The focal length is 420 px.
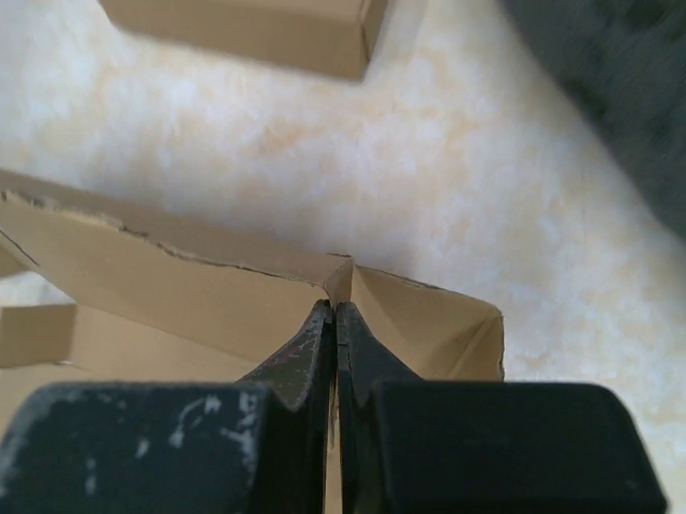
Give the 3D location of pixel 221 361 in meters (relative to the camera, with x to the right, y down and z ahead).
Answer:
(-0.105, 0.087, 0.361)

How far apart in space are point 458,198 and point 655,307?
0.176 meters

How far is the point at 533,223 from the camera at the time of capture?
0.346 m

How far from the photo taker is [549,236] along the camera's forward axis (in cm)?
34.3

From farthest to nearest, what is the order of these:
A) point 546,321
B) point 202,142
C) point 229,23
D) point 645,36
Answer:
point 202,142, point 229,23, point 546,321, point 645,36

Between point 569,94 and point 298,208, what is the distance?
0.223 metres

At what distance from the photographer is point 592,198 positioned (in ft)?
1.123

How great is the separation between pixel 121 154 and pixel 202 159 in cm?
8.3

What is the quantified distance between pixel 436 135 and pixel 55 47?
1.304 feet

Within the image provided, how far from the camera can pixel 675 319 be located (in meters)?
0.323

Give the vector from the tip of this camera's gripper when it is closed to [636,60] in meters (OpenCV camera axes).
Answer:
(0.155, -0.123, 0.065)

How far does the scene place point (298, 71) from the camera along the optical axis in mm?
387

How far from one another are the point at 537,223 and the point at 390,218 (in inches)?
4.77

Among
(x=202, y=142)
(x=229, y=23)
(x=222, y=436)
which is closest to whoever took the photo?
(x=222, y=436)

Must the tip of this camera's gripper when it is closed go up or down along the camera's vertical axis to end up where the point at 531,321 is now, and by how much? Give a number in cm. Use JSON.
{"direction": "down", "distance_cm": 2.9}

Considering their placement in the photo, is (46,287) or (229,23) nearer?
(229,23)

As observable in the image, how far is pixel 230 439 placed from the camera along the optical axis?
0.031 m

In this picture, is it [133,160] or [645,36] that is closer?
[645,36]

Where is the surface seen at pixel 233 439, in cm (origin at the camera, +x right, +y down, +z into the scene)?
(-0.8, 1.3, 3.1)

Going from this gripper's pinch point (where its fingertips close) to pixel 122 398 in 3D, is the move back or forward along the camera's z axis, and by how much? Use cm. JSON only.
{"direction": "back", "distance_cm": 11.6}

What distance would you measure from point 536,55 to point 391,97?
0.122 metres

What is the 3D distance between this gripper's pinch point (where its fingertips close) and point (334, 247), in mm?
218

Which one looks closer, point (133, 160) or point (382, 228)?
point (382, 228)

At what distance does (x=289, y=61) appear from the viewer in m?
0.379

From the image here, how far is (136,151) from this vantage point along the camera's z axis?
1.312 ft

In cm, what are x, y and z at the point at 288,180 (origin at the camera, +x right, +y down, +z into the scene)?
(-4.8, -7.2, 37.7)

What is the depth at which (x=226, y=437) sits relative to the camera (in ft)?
0.102
